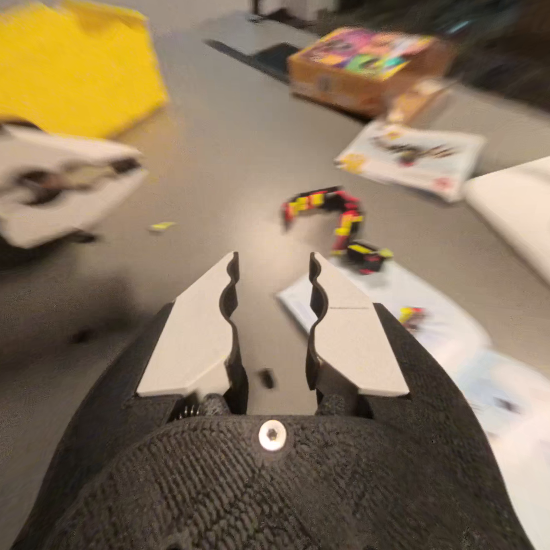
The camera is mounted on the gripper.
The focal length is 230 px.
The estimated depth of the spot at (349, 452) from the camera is 47mm.
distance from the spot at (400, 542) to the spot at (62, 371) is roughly 249mm
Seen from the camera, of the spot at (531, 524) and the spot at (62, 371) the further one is the spot at (62, 371).
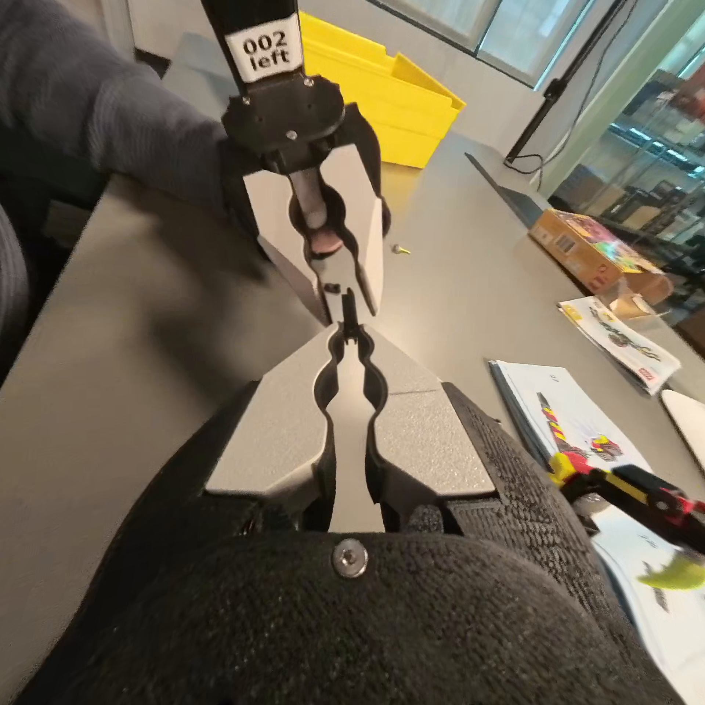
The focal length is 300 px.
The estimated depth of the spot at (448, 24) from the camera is 2246mm.
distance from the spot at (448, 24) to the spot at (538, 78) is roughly 1018mm
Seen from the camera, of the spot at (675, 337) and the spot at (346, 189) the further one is the spot at (675, 337).
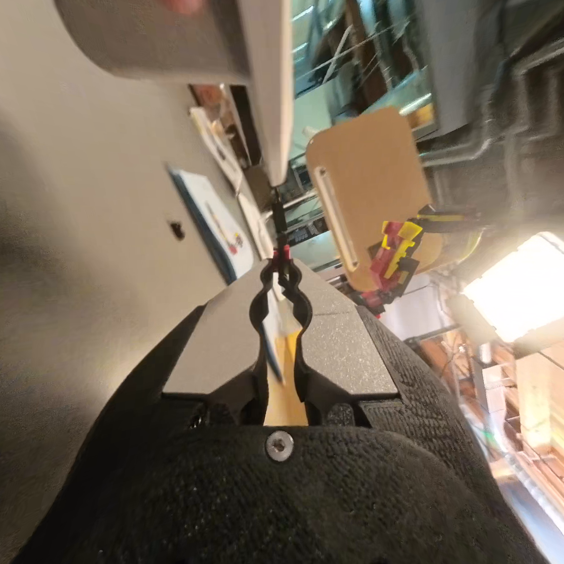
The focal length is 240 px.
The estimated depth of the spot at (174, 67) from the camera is 70mm.
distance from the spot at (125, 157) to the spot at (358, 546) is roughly 216mm
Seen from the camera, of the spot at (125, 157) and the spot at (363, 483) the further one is the spot at (125, 157).
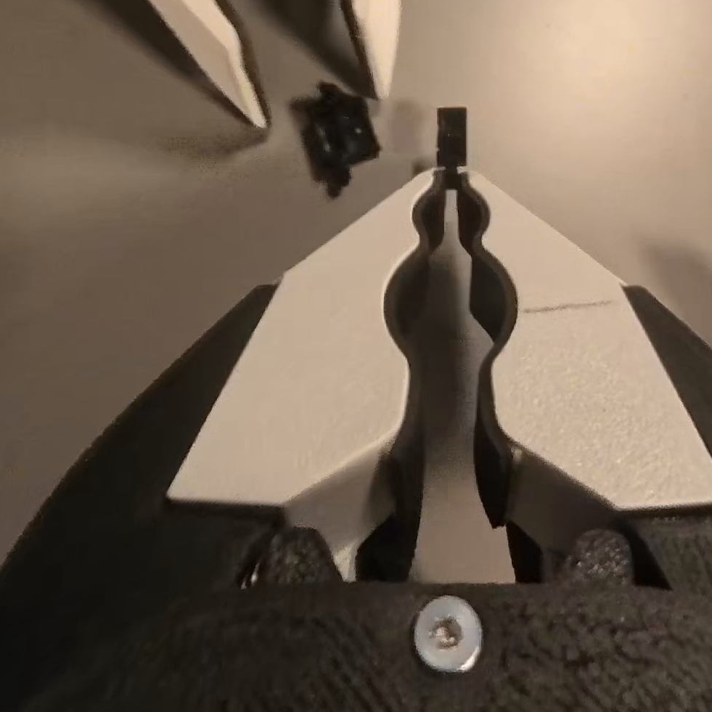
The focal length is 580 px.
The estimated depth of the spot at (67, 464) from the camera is 158mm.
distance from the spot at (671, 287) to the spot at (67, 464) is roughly 158mm
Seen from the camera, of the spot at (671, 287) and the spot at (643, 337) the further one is the spot at (671, 287).
